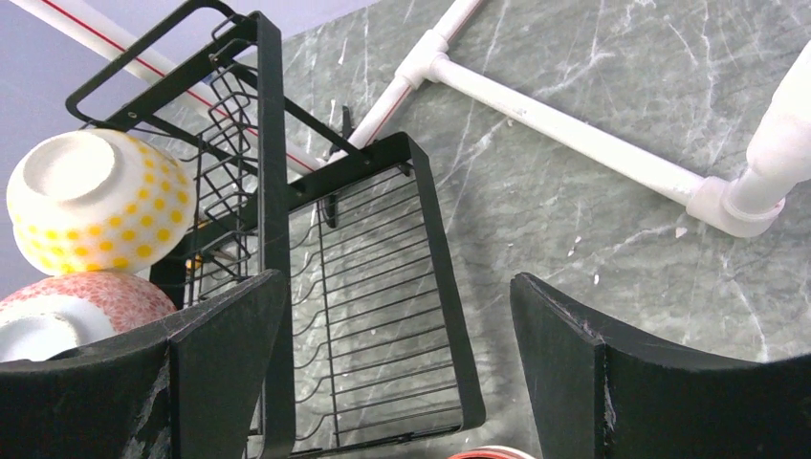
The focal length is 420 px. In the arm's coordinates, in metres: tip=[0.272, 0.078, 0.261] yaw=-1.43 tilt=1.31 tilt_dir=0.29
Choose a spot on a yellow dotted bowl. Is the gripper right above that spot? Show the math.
Yellow dotted bowl: pixel (99, 193)
Where the gripper would land: (554, 350)
Gap right in the picture ≈ -0.210 m
Gap up in the picture ≈ 0.079 m
Picture right, in the arm's axes = (cos(yaw), sin(yaw)) = (cos(-1.43), sin(-1.43)) = (0.140, -0.990)
Picture up, in the arm's axes = (-sin(yaw), cos(yaw)) = (0.990, 0.140)
Move = gap right · picture right + gap up · picture up = -0.210 · (0.140, -0.990) + 0.079 · (0.990, 0.140) = (0.049, 0.219) m
Goal = tip + move = (0.272, 0.078) + (0.049, 0.219) = (0.321, 0.297) m
Length of the move = √(0.049² + 0.219²) = 0.224 m
Lined up (within 0.02 m)? 0.224 ≥ 0.02, so no
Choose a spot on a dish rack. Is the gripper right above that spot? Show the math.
Dish rack: pixel (373, 377)
Where the gripper would land: (554, 350)
Gap right in the picture ≈ -0.182 m
Gap up in the picture ≈ -0.018 m
Picture right, in the arm's axes = (cos(yaw), sin(yaw)) = (cos(-1.43), sin(-1.43)) = (0.140, -0.990)
Picture up, in the arm's axes = (-sin(yaw), cos(yaw)) = (0.990, 0.140)
Move = gap right · picture right + gap up · picture up = -0.182 · (0.140, -0.990) + (-0.018) · (0.990, 0.140) = (-0.043, 0.178) m
Goal = tip + move = (0.272, 0.078) + (-0.043, 0.178) = (0.229, 0.256) m
Length of the move = √((-0.043)² + 0.178²) = 0.183 m
Lined up (within 0.02 m)? 0.183 ≥ 0.02, so no
